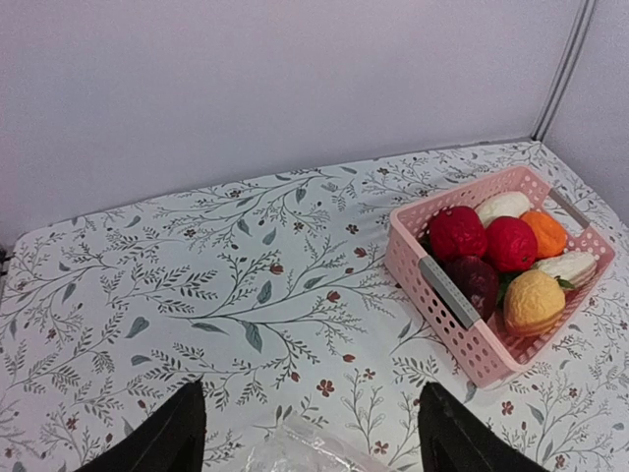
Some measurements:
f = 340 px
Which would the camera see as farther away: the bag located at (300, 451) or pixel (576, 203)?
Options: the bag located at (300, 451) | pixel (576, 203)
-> pixel (576, 203)
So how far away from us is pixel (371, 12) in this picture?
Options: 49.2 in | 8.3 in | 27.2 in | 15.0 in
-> 15.0 in
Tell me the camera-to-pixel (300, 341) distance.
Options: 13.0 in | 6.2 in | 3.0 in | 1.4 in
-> 13.0 in
